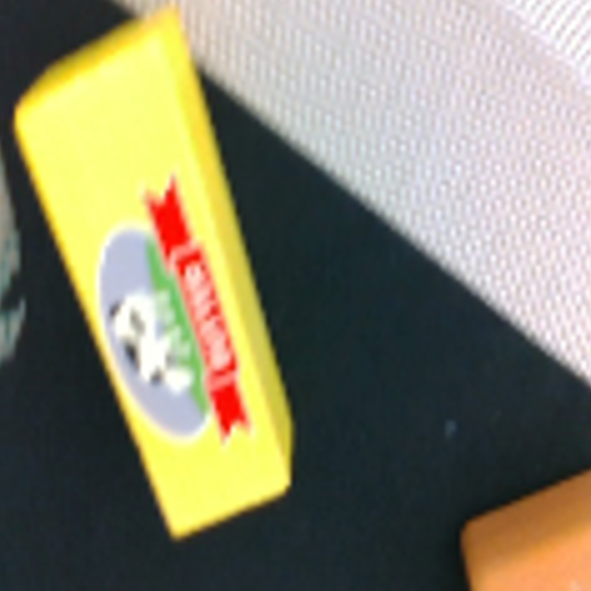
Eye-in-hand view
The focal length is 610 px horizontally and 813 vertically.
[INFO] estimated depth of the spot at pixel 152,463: 160mm
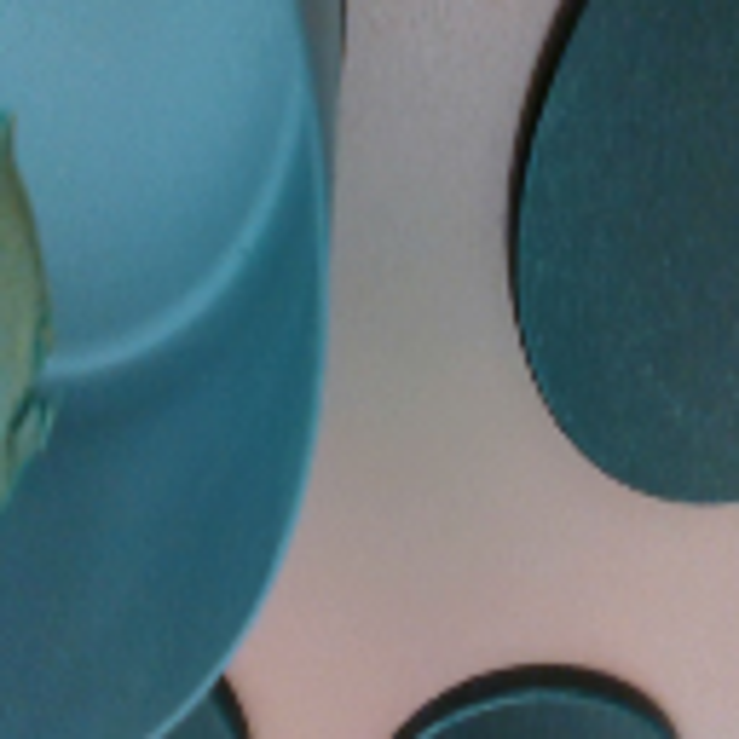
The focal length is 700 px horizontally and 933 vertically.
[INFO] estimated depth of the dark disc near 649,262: 100mm
